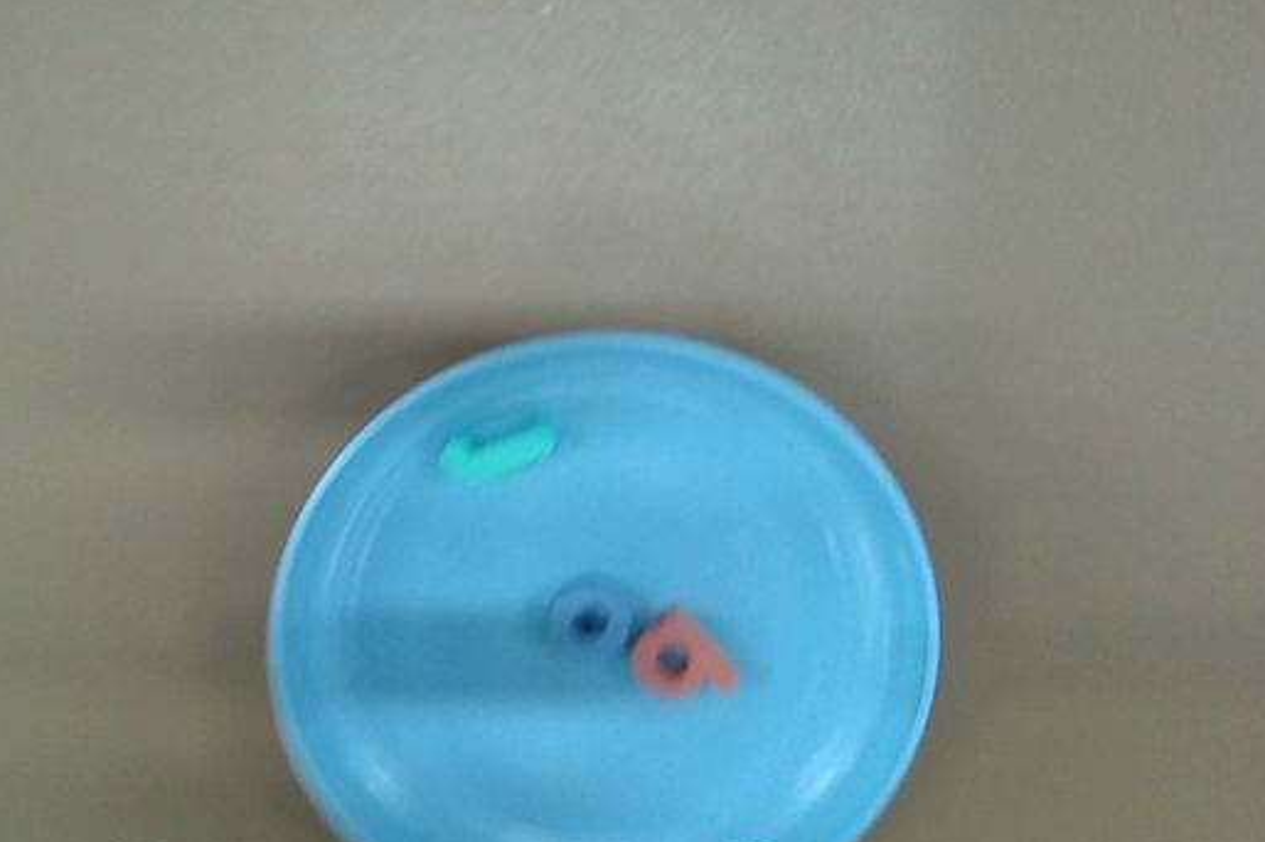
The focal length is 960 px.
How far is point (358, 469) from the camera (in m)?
0.27
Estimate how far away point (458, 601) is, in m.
0.30
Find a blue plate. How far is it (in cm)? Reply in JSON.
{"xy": [554, 798], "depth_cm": 31.6}
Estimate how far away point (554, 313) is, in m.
0.28
